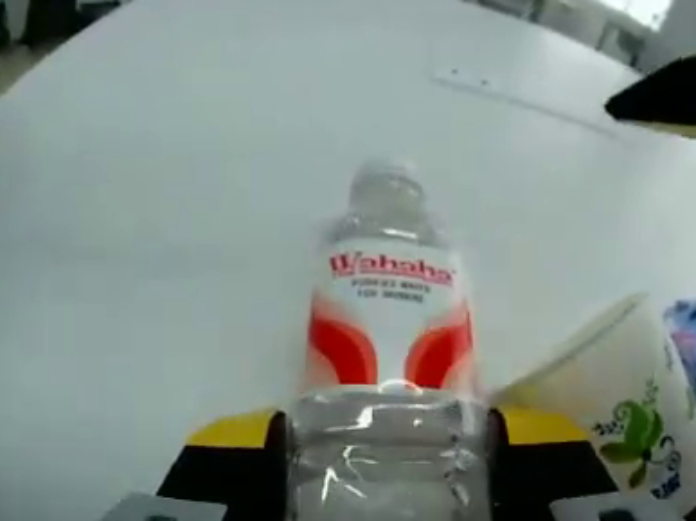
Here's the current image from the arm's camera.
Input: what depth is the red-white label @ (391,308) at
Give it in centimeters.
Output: 9.7 cm
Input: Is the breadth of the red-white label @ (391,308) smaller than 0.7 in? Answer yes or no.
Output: no
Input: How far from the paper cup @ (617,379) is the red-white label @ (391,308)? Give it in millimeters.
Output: 73 mm
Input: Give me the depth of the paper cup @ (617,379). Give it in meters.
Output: 0.093 m
